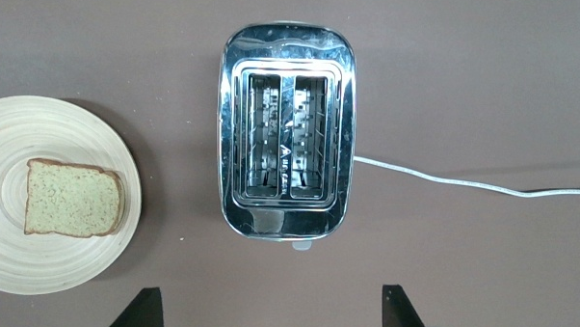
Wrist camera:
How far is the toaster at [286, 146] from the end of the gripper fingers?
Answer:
27 cm
